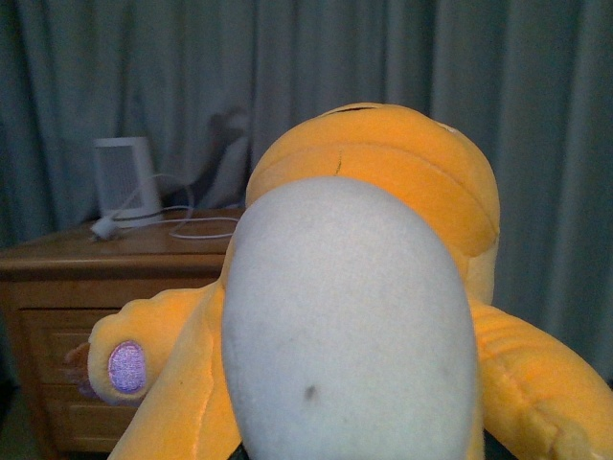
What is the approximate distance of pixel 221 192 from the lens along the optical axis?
994mm

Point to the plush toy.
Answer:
[364, 288]

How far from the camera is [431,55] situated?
820 millimetres

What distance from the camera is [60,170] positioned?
102.5 centimetres

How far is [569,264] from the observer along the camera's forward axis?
0.841 metres

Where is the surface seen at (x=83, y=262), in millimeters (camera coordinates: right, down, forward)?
(-413, 51, 700)

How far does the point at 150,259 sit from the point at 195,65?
515mm

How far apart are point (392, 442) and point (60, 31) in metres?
1.164

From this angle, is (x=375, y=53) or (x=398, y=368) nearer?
(x=398, y=368)

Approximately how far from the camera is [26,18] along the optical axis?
0.906m

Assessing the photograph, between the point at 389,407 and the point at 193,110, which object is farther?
the point at 193,110

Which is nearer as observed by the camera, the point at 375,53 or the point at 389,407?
the point at 389,407

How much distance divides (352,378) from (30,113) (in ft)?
4.003

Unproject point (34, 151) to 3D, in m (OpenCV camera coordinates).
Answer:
(-0.731, -0.221, 1.010)

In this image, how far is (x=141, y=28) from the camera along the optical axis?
90.1 cm

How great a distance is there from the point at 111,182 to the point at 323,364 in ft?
3.235

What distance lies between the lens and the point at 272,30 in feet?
2.818

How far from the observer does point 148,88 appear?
3.074 feet
